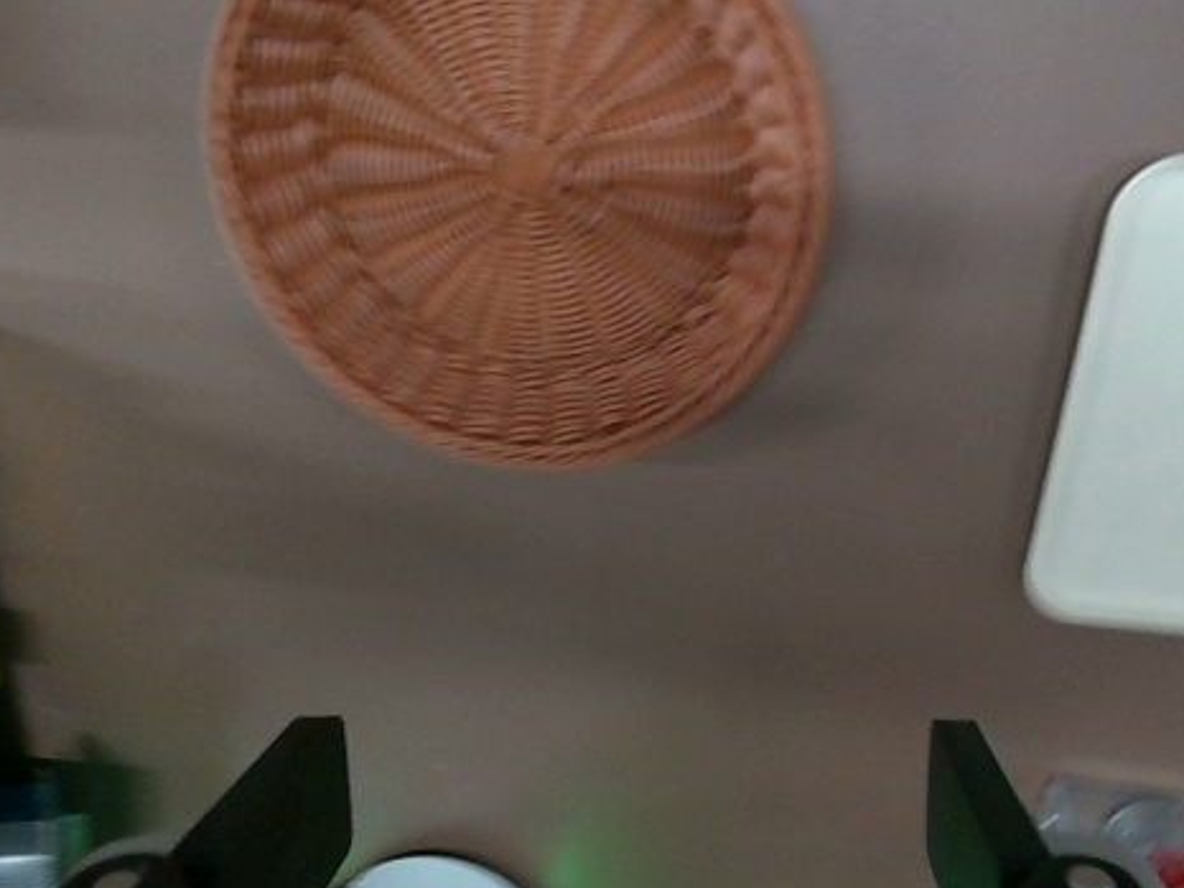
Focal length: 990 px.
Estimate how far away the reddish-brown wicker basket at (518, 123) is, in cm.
46.1
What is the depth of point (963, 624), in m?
0.60
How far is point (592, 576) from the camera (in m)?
0.60
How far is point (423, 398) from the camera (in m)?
0.52
